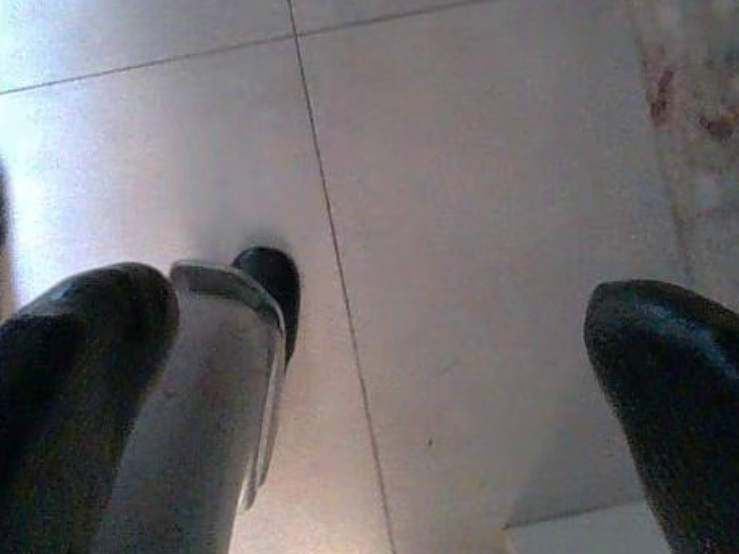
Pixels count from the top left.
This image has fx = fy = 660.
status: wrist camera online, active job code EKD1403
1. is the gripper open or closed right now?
the gripper is open, with a wide gap between its fingers.
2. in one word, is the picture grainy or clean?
grainy
3. The point at (x=75, y=317) closer than the patterned rug at pixel (x=726, y=59)?
yes
4. how far is the patterned rug at pixel (x=726, y=59) from the point at (x=705, y=137) in real life
roughly 74 mm
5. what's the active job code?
it's EKD1403
6. What's the straight distance from the point at (x=69, y=108) over to the point at (x=65, y=374)?
roughly 575 mm
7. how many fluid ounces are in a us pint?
there are 16 us fluid ounces in a us pint.
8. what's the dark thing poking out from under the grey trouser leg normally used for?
it's a shoe, used to cover and protect a foot when walking.
